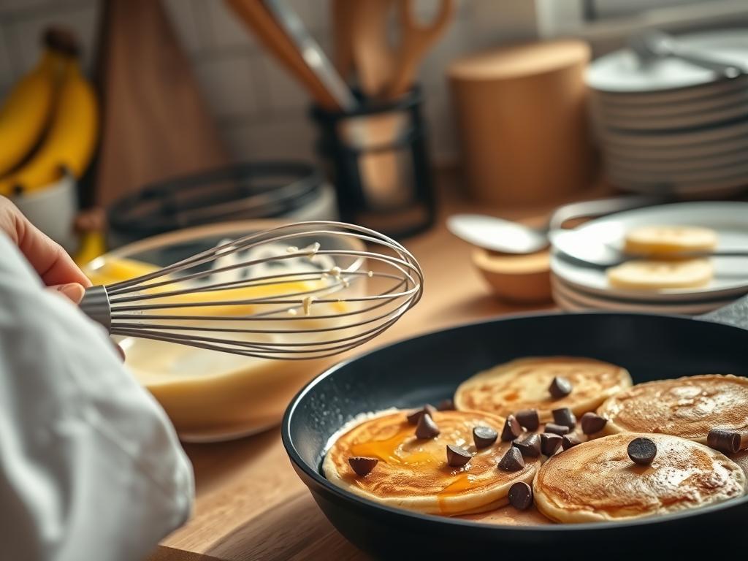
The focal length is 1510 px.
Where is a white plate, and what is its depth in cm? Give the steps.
Pixel: (634, 304)
Endpoints: (554, 293), (739, 296)
Span in the image = √((739 − 554)² + (296 − 293)²) = 185 px
Physical span ≈ 14.0 cm
Depth = focal length × physical span / span in the image = 1510 × 14.0 / 185 = 114.3 cm
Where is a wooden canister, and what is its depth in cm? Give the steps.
Pixel: (524, 120)
Endpoints: (523, 44), (526, 203)
Span in the image = √((526 − 523)² + (203 − 44)²) = 159 px
Physical span ≈ 15.9 cm
Depth = focal length × physical span / span in the image = 1510 × 15.9 / 159 = 151.0 cm
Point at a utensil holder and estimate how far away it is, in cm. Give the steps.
Pixel: (380, 163)
Endpoints: (356, 93), (405, 237)
Span in the image = √((405 − 356)² + (237 − 93)²) = 152 px
Physical span ≈ 15.0 cm
Depth = focal length × physical span / span in the image = 1510 × 15.0 / 152 = 149.0 cm
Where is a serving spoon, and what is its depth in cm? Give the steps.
Pixel: (532, 236)
Endpoints: (449, 231), (666, 199)
Span in the image = √((666 − 449)² + (231 − 199)²) = 219 px
Physical span ≈ 19.3 cm
Depth = focal length × physical span / span in the image = 1510 × 19.3 / 219 = 133.1 cm
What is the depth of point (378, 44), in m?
1.511
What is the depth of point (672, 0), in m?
1.603
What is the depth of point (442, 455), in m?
0.940
